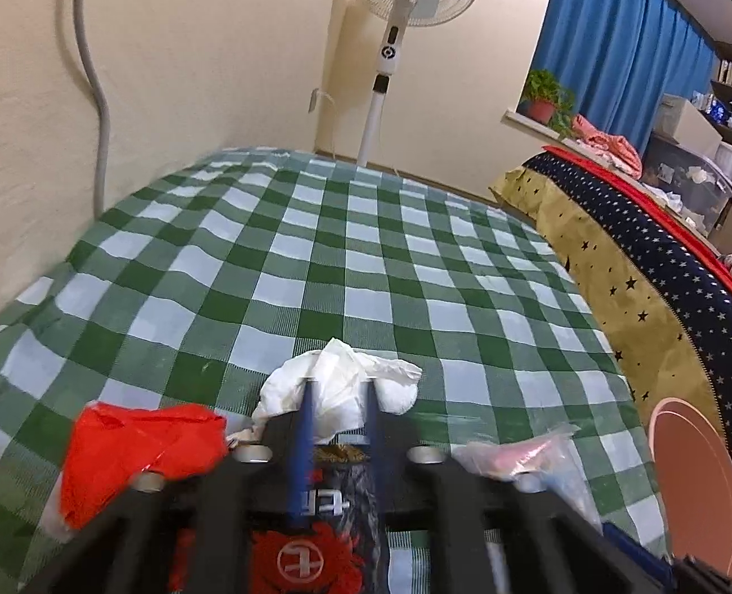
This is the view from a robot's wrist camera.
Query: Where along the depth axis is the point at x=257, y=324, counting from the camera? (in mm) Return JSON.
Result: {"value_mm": 194}
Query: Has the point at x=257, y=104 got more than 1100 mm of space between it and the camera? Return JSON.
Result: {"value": false}
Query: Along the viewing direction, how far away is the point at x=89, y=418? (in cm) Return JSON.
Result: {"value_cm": 9.9}
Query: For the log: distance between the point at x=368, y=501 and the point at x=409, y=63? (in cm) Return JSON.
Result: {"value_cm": 142.8}
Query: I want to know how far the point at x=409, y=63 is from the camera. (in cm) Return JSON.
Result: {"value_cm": 112.9}
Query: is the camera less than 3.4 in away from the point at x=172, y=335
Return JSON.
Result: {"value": false}
